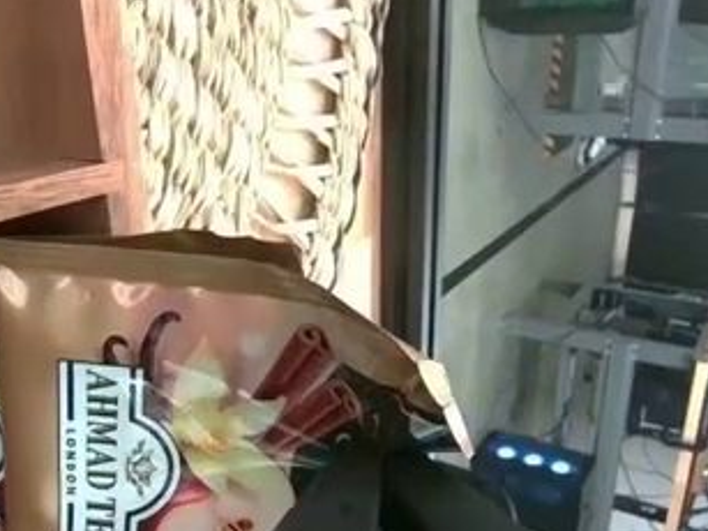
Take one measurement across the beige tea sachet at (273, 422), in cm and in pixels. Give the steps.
True span ≈ 6.6 cm
Edges: (5, 433), (457, 416)
Apparent span = √((457 - 5)² + (433 - 416)²) = 452 px
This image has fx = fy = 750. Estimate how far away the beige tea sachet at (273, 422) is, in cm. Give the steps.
Distance = focal length × true span / apparent span = 750 × 6.6 / 452 = 11.0 cm
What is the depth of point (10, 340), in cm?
10.7
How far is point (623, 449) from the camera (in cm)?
332.1
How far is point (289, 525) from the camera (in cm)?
7.7
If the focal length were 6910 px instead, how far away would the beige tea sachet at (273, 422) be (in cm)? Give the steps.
Distance = focal length × true span / apparent span = 6910 × 6.6 / 452 = 100.9 cm
